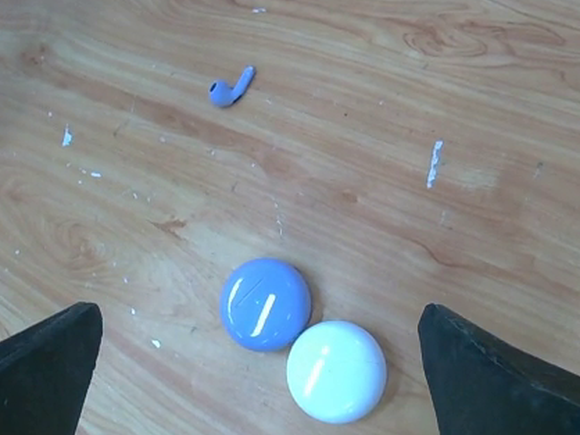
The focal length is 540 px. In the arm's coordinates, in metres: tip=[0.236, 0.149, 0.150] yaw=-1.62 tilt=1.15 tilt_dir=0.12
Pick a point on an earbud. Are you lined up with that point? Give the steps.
Earbud: pixel (222, 95)
Spot straight below the gripper: (353, 350)
Offset right in the image ≈ -0.078 m
Offset up in the image ≈ 0.154 m
Image right, in the arm's axes = (cos(yaw), sin(yaw)) = (cos(-1.62), sin(-1.62)) = (-0.049, -0.999)
Image up, in the arm's axes = (-sin(yaw), cos(yaw)) = (0.999, -0.049)
Move = offset right × image right + offset up × image up = -0.078 × (-0.049, -0.999) + 0.154 × (0.999, -0.049) = (0.158, 0.070) m
Goal = tip + move = (0.236, 0.149) + (0.158, 0.070) = (0.394, 0.219) m
Length of the move = √(0.158² + 0.070²) = 0.173 m
Lined up (within 0.02 m)? 0.173 ≥ 0.02, so no
